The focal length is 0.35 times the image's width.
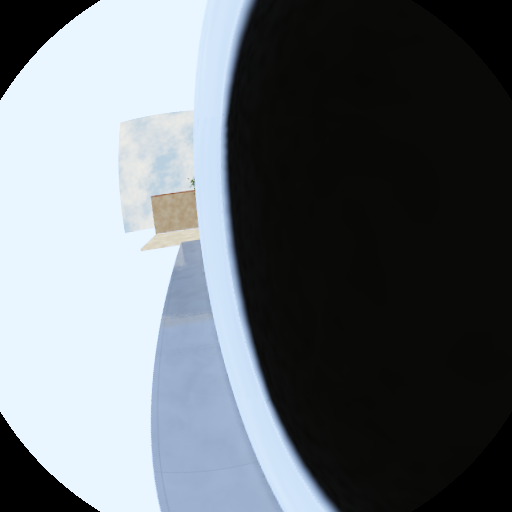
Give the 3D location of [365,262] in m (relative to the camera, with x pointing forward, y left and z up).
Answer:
(0.131, -0.091, -0.005)

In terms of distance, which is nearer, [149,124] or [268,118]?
[268,118]

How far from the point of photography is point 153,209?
25.720ft

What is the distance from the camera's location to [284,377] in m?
0.349

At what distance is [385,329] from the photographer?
0.365 feet

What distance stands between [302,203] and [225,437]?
1.451m

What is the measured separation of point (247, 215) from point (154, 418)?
1.601 m

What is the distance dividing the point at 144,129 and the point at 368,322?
13907 millimetres

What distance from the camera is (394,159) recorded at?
0.277ft

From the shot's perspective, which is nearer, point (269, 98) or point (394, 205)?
point (394, 205)

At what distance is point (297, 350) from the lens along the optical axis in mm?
273

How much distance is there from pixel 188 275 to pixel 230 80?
133.47 inches

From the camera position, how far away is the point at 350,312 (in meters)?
0.153

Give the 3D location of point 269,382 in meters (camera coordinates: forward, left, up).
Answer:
(0.485, -0.044, -0.410)

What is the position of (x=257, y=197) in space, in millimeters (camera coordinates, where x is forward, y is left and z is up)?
(355, -3, 119)

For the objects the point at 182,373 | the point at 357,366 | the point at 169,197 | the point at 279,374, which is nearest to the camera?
the point at 357,366

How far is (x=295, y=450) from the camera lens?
0.322 m

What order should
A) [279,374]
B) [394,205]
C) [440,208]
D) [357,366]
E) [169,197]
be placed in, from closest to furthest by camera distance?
1. [440,208]
2. [394,205]
3. [357,366]
4. [279,374]
5. [169,197]

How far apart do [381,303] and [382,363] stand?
0.057 meters

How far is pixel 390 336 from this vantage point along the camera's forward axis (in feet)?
0.347

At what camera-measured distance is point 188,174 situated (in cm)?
1035.1

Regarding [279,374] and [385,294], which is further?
[279,374]

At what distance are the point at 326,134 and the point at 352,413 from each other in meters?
0.314
